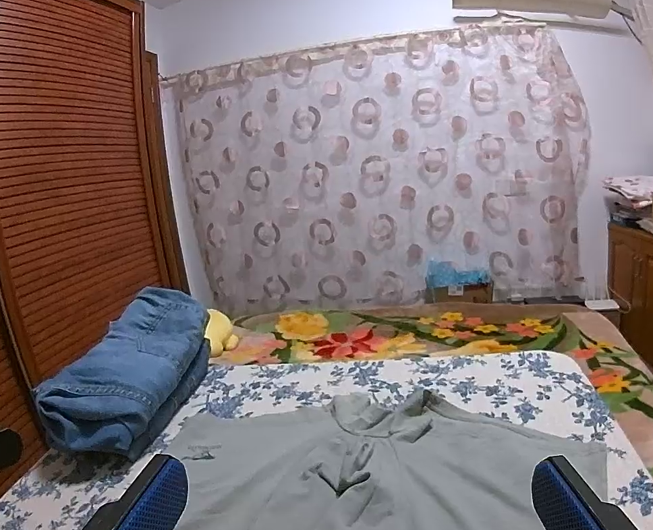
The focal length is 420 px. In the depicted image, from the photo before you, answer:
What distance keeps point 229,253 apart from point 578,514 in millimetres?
2481

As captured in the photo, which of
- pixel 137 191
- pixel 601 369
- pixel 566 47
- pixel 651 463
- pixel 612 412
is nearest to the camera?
pixel 651 463

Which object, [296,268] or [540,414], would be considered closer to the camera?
[540,414]

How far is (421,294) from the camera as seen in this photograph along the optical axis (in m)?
2.239

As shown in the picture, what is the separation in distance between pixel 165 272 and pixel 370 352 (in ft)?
2.692

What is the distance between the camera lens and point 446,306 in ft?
5.192

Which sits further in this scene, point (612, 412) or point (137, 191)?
point (137, 191)

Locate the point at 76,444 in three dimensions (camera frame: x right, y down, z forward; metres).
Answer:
(-0.267, 0.171, 0.357)

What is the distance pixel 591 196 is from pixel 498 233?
0.577 meters

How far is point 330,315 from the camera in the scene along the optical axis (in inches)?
63.28

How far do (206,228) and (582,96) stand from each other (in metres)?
2.254

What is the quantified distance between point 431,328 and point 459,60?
1.491 metres

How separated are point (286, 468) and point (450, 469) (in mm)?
142

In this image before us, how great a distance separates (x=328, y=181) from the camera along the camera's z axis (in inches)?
88.76

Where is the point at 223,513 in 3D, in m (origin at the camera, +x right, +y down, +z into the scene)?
(-0.086, 0.191, 0.285)

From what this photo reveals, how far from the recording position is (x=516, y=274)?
81.96 inches

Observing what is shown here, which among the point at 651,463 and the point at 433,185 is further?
the point at 433,185

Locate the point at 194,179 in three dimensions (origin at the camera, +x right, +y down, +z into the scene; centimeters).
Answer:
(-78.6, -53.1, 242.7)

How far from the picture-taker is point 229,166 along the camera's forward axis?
7.754 feet

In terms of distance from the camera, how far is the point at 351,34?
210.0 centimetres

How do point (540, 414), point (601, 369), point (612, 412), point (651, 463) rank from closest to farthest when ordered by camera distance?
point (540, 414) < point (651, 463) < point (612, 412) < point (601, 369)

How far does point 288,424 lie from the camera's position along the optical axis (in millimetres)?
407

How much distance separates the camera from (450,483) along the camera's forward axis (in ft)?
0.931
